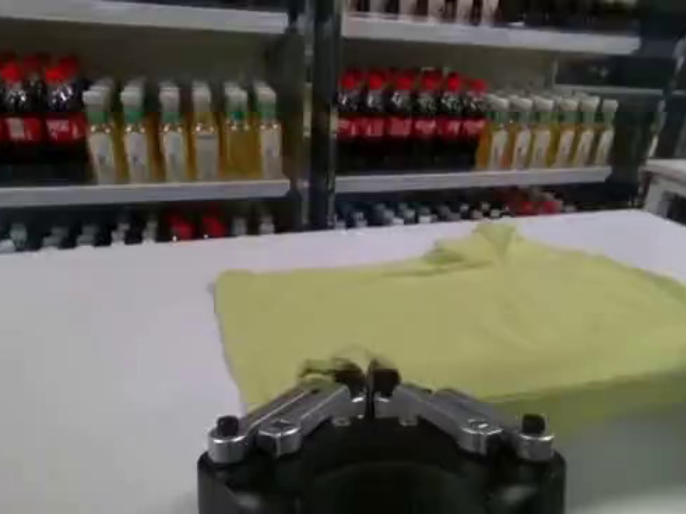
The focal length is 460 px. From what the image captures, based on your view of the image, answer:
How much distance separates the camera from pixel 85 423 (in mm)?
304

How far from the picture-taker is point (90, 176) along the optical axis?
1.003 m

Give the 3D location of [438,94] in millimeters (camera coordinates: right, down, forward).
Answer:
(243, -417, 1188)

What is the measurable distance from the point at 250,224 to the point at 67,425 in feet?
3.231

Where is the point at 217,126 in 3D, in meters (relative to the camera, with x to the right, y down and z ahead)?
(-0.289, -0.299, 1.058)

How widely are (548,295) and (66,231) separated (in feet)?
3.616

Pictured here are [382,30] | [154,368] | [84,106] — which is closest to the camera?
[154,368]

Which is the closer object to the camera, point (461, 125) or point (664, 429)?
point (664, 429)

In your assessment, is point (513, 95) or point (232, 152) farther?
point (513, 95)

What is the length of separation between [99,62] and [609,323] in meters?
1.265

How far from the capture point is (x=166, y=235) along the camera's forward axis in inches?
45.43

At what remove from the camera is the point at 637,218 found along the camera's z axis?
78.6 cm

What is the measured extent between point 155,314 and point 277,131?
2.451 ft

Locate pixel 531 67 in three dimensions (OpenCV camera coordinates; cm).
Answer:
(63.9, -64.1, 157.0)

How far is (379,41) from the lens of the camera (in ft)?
4.344

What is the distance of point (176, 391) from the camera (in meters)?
0.338

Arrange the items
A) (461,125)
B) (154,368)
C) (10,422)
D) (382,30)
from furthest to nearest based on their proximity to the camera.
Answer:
(461,125)
(382,30)
(154,368)
(10,422)

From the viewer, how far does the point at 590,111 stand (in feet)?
4.327

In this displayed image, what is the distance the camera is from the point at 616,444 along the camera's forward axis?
0.317 m

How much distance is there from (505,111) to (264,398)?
1.137 meters

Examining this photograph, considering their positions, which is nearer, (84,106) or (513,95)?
(84,106)

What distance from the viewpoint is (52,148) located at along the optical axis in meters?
0.959

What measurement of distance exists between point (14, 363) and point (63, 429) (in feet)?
0.313
